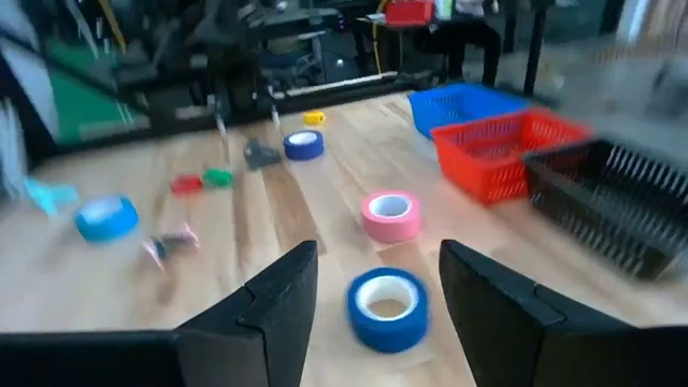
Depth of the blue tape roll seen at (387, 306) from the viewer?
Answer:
11.1 in
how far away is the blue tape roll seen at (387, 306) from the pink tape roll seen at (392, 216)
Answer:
4.4 in
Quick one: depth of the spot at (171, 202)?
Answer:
18.1 in
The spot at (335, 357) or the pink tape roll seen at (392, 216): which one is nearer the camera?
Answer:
the spot at (335, 357)
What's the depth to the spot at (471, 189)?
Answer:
15.4 in
